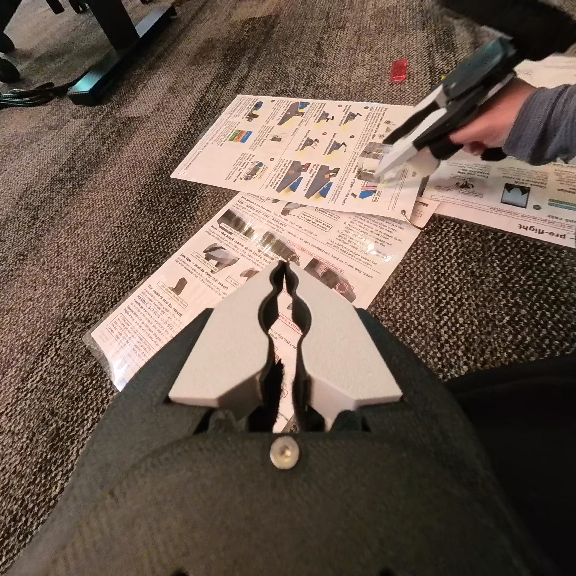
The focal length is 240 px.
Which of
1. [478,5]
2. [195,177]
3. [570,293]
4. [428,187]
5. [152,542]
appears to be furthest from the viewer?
[195,177]

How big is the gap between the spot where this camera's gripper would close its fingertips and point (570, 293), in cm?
32.6

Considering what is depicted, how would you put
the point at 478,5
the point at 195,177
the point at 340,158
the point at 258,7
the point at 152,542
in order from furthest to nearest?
the point at 258,7, the point at 195,177, the point at 340,158, the point at 478,5, the point at 152,542

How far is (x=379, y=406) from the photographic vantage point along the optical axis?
63 mm

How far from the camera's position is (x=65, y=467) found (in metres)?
0.264

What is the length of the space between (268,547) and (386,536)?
1.9cm

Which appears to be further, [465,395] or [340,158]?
[340,158]

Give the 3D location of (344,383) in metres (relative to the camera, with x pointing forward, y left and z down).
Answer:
(0.068, -0.016, 0.027)

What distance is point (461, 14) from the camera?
216 millimetres

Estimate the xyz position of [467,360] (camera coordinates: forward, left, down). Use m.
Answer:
(0.250, -0.186, 0.075)

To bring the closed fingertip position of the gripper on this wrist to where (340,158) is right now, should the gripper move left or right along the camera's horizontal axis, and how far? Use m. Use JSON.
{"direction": "right", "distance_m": 0.089}

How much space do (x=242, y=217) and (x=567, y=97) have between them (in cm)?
37.9

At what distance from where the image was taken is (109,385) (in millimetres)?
298

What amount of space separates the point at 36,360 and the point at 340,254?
439mm

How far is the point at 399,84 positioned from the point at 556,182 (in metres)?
0.337

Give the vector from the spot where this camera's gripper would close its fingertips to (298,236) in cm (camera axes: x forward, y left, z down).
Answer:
(20.3, -1.6, -6.1)

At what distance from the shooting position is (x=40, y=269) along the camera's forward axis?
407mm

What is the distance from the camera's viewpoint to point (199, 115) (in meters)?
0.550

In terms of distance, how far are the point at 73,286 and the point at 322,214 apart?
1.325ft

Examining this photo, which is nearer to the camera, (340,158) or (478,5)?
(478,5)

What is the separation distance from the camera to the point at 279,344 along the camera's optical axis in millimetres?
288

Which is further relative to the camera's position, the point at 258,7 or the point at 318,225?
the point at 258,7

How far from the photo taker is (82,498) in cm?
4.7

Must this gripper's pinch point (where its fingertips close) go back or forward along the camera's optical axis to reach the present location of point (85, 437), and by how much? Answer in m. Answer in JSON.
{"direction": "forward", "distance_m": 0.123}

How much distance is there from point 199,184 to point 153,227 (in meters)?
0.114

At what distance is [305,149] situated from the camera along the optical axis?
440 mm

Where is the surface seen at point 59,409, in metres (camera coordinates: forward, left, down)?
(0.294, 0.278, 0.148)
